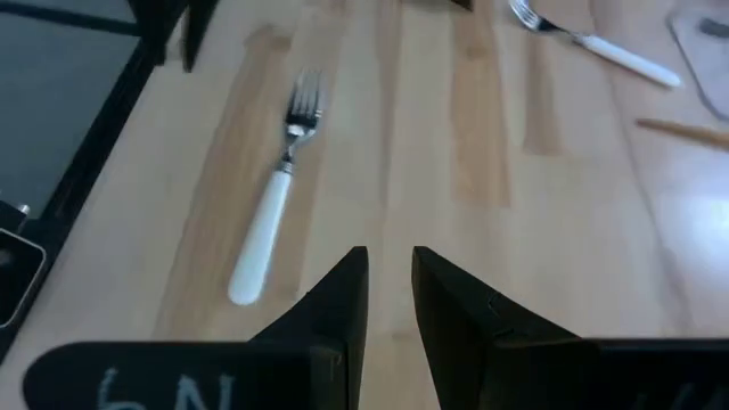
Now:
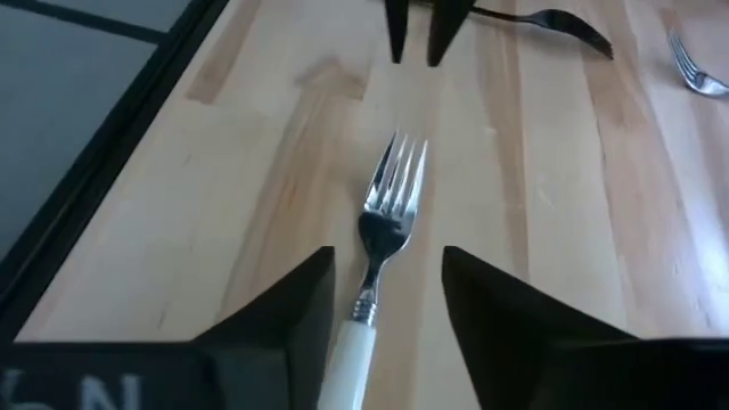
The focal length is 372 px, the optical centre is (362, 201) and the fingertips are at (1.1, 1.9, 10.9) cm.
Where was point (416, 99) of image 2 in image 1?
[326, 47]
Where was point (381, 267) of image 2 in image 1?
[296, 145]
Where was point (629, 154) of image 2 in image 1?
[472, 75]
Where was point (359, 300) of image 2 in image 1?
[282, 162]
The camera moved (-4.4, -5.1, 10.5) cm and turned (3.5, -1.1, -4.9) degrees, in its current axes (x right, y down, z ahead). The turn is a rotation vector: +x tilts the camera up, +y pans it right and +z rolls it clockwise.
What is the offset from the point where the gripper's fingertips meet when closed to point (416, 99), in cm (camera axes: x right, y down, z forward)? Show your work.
Same point in image 1: (326, 47)
Lens distortion: small
Corrected for the turn = (326, 47) rotated by (-3.5, 1.1, 4.9) degrees = (346, 71)
Parallax in x = 346 - 416 = -70 px
Pixels from centre = 346 - 362 = -16 px
Depth = (focal length * move right - pixels from centre * move ahead) / parallax = (372 * (-4.4) - (-16) * 10.5) / (-70) = (-1636.8 - (-168)) / (-70) = -1468.8 / (-70) = 21.0 cm
Right of the camera = (x - centre x) * depth / focal length = (416 - 362) * 21.0 / 372 = 3.0 cm
Down from the camera = (y - centre y) * depth / focal length = (99 - 201) * 21.0 / 372 = -5.8 cm
From the fingertips = (right, down, depth) - fingertips = (3.0, -5.8, 21.0) - (1.1, 1.9, 10.9) = (1.9, -7.7, 10.1) cm
Would the fingertips close on that exact spot? no
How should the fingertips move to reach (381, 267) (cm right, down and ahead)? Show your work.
Same point in image 1: (296, 145)
Lens distortion: small
Corrected for the turn = (296, 145) rotated by (-3.5, 1.1, 4.9) degrees = (308, 163)
Parallax in y = 163 - 267 = -104 px
Pixels from centre = 163 - 201 = -38 px
Depth = (focal length * move down - pixels from centre * move ahead) / parallax = (372 * (-5.1) - (-38) * 10.5) / (-104) = (-1897.2 - (-399)) / (-104) = -1498.2 / (-104) = 14.4 cm
Right of the camera = (x - centre x) * depth / focal length = (381 - 362) * 14.4 / 372 = 0.7 cm
Down from the camera = (y - centre y) * depth / focal length = (267 - 201) * 14.4 / 372 = 2.6 cm
From the fingertips = (right, down, depth) - fingertips = (0.7, 2.6, 14.4) - (1.1, 1.9, 10.9) = (-0.4, 0.7, 3.5) cm
Would the fingertips close on that exact spot? no
